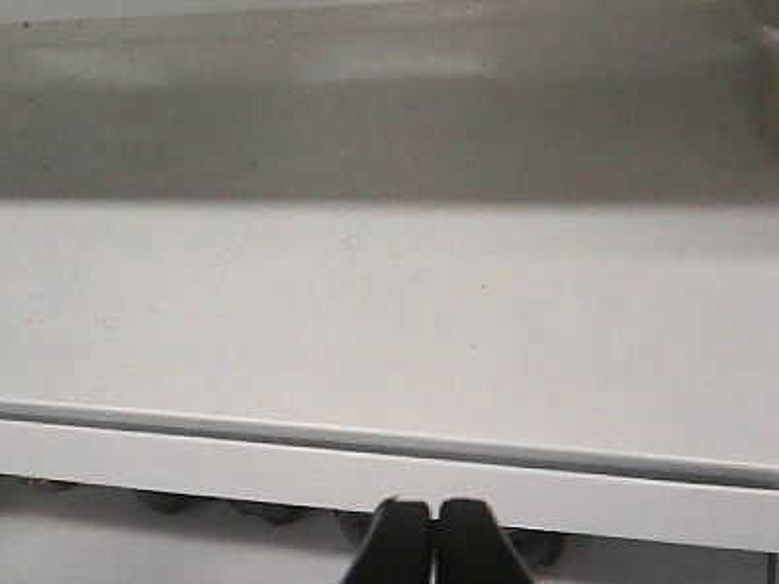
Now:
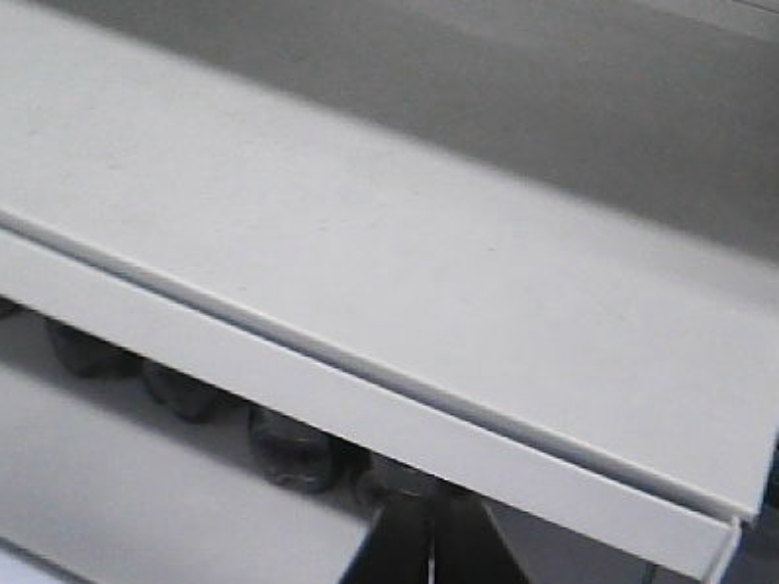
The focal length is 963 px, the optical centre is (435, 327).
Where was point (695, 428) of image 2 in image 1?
[729, 400]
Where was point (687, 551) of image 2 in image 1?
[764, 529]
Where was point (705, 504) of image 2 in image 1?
[765, 478]
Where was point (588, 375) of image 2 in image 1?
[608, 381]
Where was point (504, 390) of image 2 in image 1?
[530, 424]
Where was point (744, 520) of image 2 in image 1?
out of view
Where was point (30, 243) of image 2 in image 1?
[52, 427]
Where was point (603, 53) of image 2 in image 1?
[540, 56]
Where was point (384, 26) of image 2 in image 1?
[325, 103]
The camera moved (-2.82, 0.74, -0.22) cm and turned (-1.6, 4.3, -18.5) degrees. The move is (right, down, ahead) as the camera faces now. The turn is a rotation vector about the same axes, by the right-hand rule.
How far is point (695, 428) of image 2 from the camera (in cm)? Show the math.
In image 1: (729, 400)
Lens distortion: small
With the camera's turn undone = (729, 400) rotated by (1.6, -4.3, 18.5) degrees = (619, 448)
Disparity in x = 619 − 695 = -76 px
Pixels from centre = 619 − 435 = 184 px
Depth = (focal length × move right − pixels from centre × move ahead) ÷ disparity = (963 × (-2.82) − 184 × (-0.22)) ÷ (-76) = (-2715.66 − (-40.48)) ÷ (-76) = -2675.18 ÷ (-76) = 35.2 cm
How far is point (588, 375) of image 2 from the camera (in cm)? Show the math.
In image 1: (608, 381)
Lens distortion: small
With the camera's turn undone = (608, 381) rotated by (1.6, -4.3, 18.5) degrees = (514, 394)
Disparity in x = 514 − 588 = -74 px
Pixels from centre = 514 − 435 = 79 px
Depth = (focal length × move right − pixels from centre × move ahead) ÷ disparity = (963 × (-2.82) − 79 × (-0.22)) ÷ (-74) = (-2715.66 − (-17.38)) ÷ (-74) = -2698.28 ÷ (-74) = 36.5 cm
